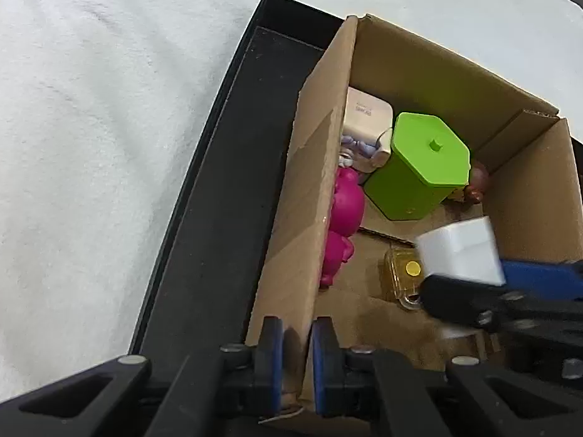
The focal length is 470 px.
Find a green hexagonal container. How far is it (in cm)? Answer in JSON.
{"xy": [422, 168], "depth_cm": 24.3}
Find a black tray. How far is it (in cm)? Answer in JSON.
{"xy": [210, 199], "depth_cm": 25.4}
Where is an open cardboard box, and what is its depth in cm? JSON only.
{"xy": [535, 187], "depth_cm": 26.0}
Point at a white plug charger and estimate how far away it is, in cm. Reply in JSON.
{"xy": [461, 249], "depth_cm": 17.3}
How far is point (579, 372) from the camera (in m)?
0.107
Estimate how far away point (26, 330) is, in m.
0.192
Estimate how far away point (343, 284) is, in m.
0.254
